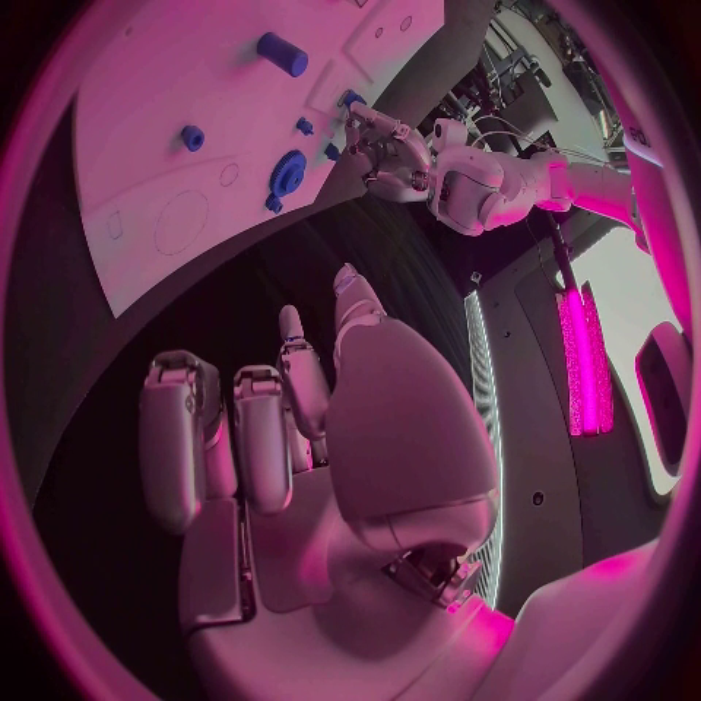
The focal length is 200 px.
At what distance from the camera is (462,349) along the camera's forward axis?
180.4 cm

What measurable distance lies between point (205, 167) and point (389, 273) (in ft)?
4.121

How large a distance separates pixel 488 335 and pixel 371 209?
5.511 feet

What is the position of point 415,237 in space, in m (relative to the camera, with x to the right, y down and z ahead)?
(0.870, -1.119, 2.194)

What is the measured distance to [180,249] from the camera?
158 millimetres

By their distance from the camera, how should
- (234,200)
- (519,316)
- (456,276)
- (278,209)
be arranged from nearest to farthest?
(234,200) → (278,209) → (519,316) → (456,276)

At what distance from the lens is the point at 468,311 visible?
7.895ft

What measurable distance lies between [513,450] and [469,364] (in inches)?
36.59

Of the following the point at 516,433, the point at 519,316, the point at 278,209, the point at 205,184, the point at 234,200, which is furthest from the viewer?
the point at 519,316

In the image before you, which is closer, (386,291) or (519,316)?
(386,291)

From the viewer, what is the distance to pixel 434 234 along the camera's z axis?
236.0cm

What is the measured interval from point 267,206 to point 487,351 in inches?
87.95

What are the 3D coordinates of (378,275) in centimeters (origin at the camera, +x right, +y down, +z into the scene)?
(20.7, -36.7, 115.9)

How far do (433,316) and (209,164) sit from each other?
1.672m

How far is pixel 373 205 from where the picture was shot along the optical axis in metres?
1.603

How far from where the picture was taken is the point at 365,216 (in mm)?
1372

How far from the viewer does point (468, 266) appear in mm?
2398

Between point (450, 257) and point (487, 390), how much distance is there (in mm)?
1616

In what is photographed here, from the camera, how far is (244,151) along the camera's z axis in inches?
5.71

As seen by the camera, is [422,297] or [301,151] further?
[422,297]

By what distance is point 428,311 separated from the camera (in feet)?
5.001

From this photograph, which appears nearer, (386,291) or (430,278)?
(386,291)

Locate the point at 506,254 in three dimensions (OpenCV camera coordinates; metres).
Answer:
(2.441, -1.160, 2.263)
